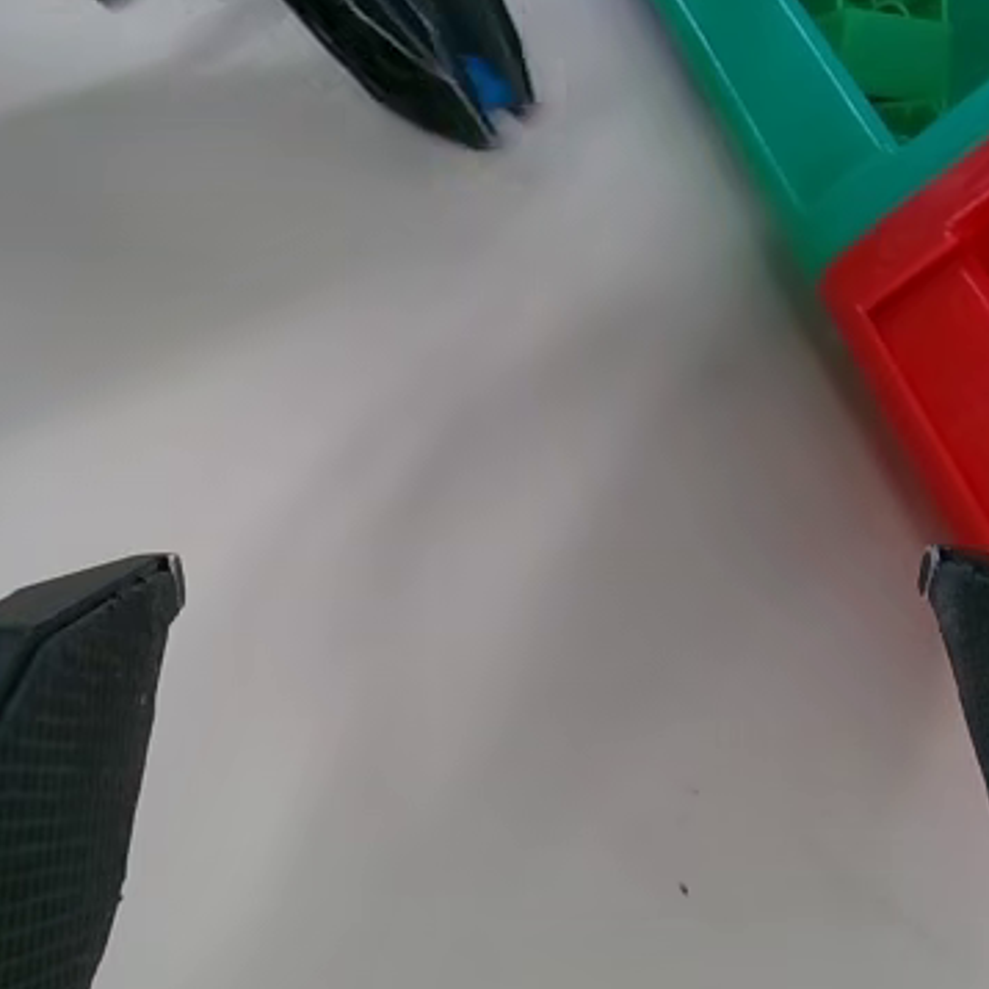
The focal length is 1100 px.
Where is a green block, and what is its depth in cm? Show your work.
Pixel: (899, 56)
Endpoints: (882, 98), (887, 13)
Apparent size = sqrt((887 - 882)^2 + (98 - 13)^2) = 85 px
Actual size ≈ 2.0 cm
Depth = focal length * actual size / apparent size = 1100 * 2.0 / 85 = 25.9 cm
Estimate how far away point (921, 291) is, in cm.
20.7
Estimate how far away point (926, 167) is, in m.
0.212
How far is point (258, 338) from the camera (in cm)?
23.8
